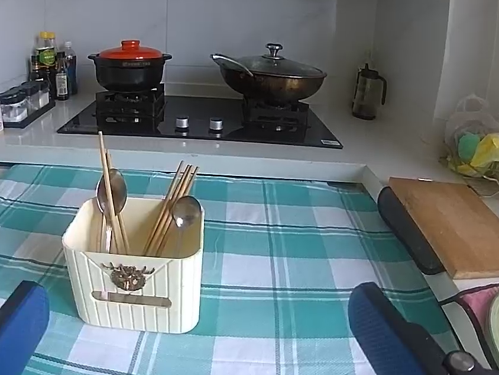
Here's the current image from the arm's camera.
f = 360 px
Does the red-lidded pot at pixel column 133, row 66 come before or after the image centre in a left-to-right scan?
A) before
B) after
=> A)
With col = 1 - int(2 * x / width), which index would the red-lidded pot at pixel column 133, row 66 get, column 0 or column 1?
A) column 0
B) column 1
=> B)
